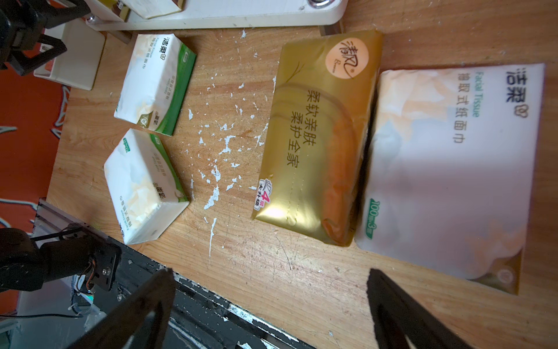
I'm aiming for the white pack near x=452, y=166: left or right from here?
right
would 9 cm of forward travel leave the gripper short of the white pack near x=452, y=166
no
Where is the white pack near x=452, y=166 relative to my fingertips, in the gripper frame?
11.7 cm right, 3.3 cm up, 5.4 cm forward
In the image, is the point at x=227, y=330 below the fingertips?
yes
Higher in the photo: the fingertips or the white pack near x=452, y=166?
the white pack near x=452, y=166
